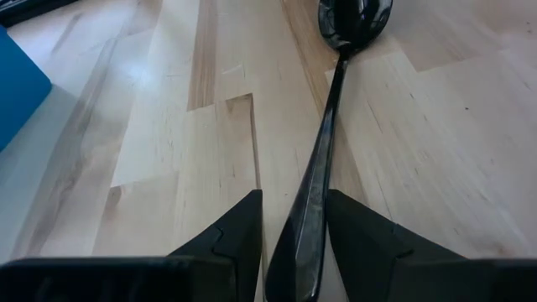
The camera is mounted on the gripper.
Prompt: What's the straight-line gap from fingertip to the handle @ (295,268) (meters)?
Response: About 0.025 meters

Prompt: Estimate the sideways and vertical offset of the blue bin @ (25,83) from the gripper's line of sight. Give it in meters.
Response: Left 0.208 meters, up 0.035 meters

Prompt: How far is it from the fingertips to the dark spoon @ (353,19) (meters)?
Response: About 0.109 meters

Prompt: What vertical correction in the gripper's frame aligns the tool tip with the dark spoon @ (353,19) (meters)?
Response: Up 0.074 meters

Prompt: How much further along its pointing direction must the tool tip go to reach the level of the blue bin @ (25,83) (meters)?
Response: About 0.125 meters

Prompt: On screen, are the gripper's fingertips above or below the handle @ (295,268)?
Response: Above

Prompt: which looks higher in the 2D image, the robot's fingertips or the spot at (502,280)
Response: The robot's fingertips

